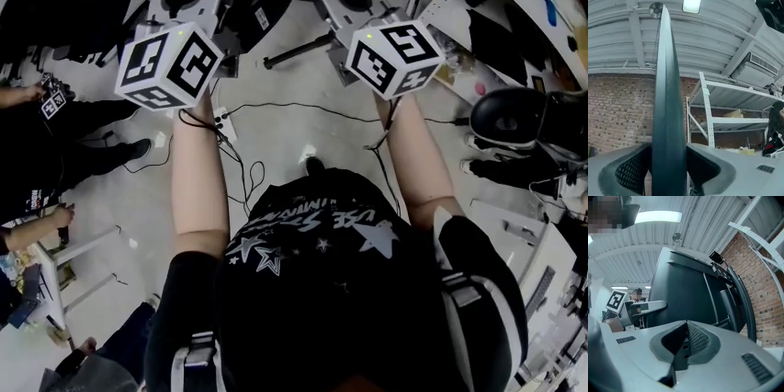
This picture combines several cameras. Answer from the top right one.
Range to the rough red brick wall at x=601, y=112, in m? 1.049m
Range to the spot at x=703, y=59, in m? 1.923m
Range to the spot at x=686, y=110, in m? 1.474m
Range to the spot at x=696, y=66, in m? 2.103m
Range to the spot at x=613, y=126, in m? 1.022m
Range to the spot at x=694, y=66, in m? 2.094m
